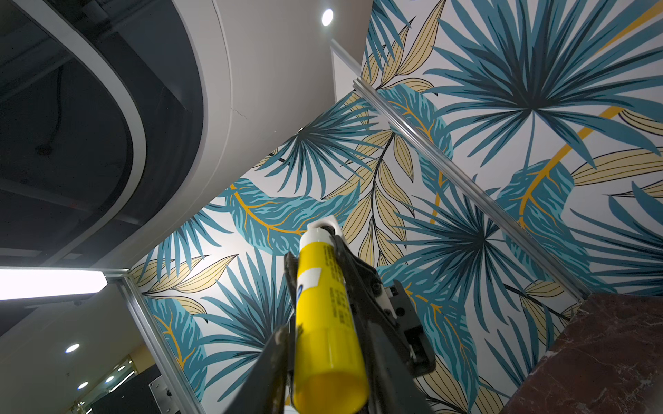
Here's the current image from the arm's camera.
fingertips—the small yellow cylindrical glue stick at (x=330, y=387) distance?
approx 2.0 centimeters
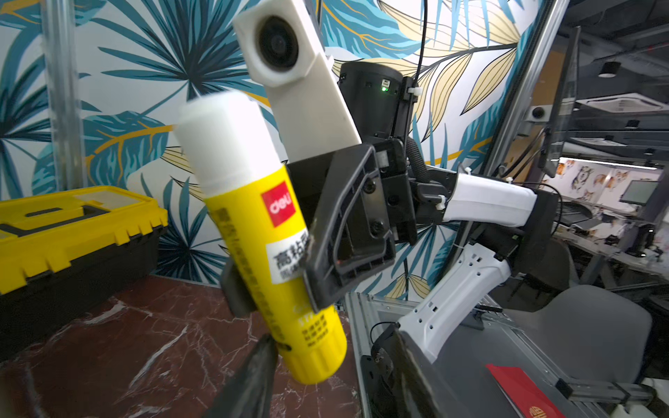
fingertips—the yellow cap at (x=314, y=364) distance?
approx 1.8 centimeters
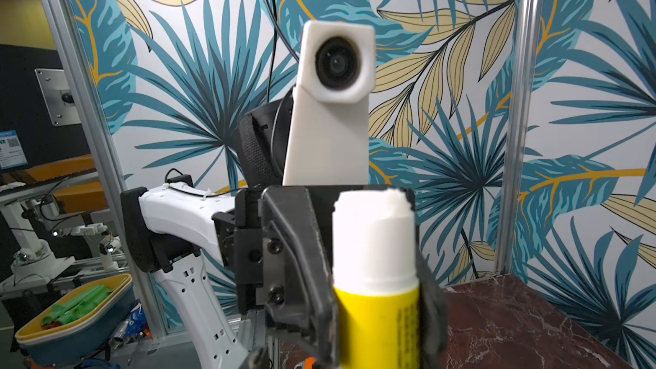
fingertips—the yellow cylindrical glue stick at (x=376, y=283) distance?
approx 4.1 centimeters
